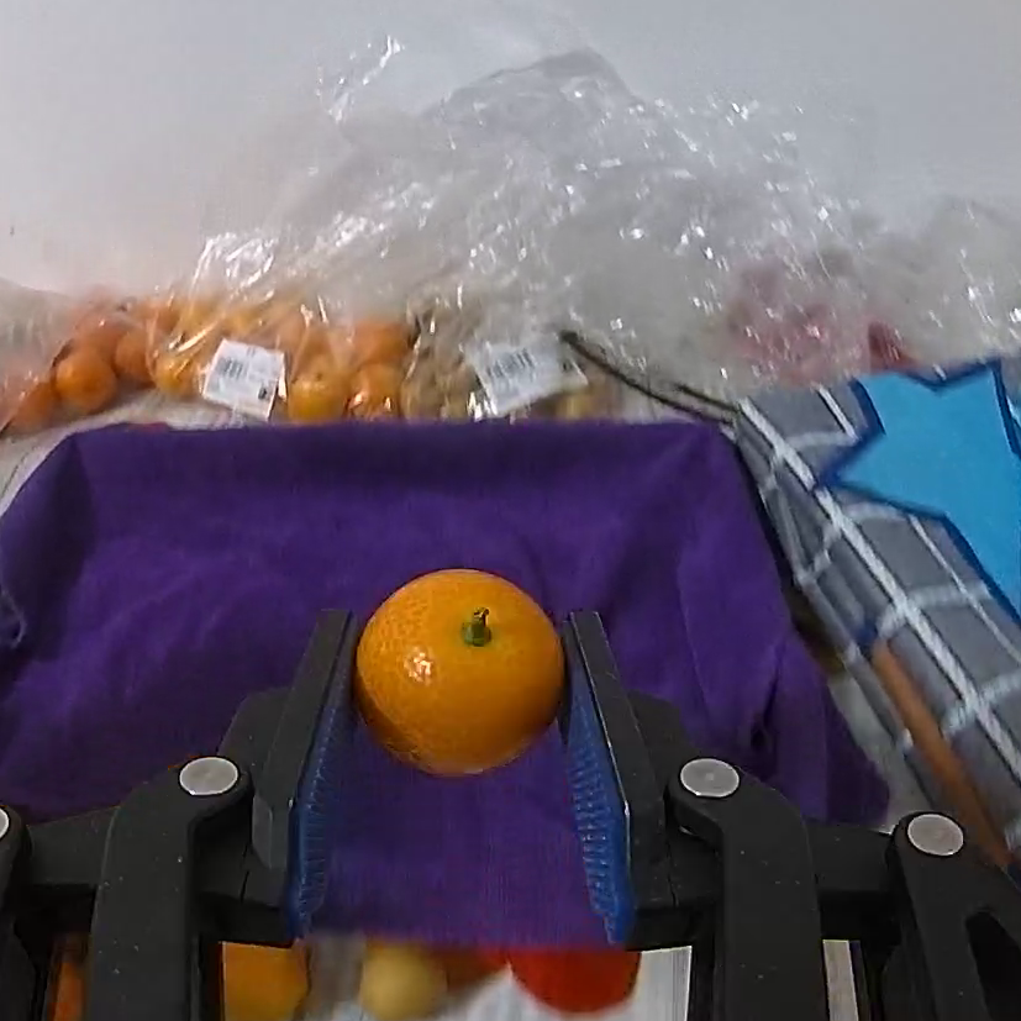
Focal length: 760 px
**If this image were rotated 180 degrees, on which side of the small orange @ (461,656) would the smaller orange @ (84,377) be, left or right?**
Right

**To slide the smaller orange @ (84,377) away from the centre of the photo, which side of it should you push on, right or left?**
Right

